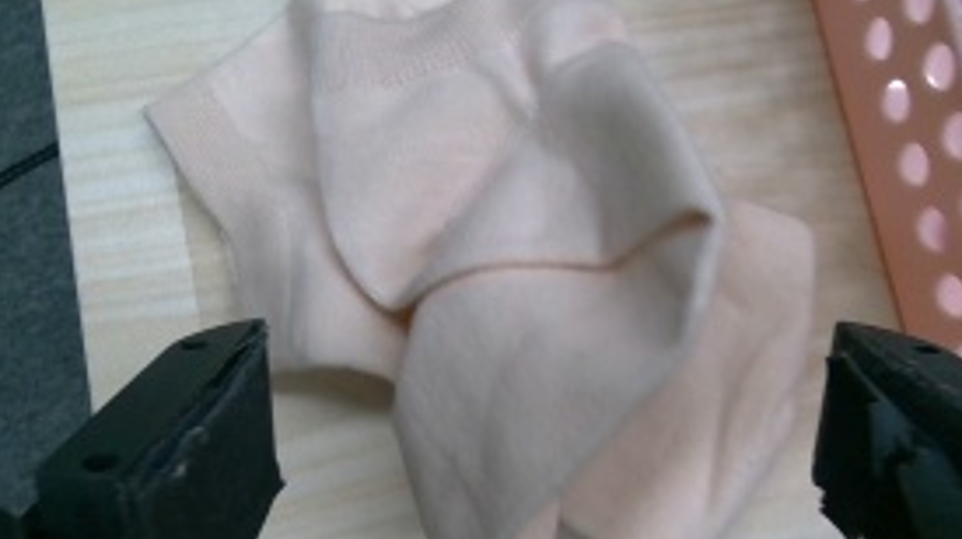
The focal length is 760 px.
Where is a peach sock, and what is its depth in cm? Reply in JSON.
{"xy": [512, 278], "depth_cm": 14.0}
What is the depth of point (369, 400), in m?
0.173
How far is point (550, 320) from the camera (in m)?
0.134
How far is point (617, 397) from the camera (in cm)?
12.1
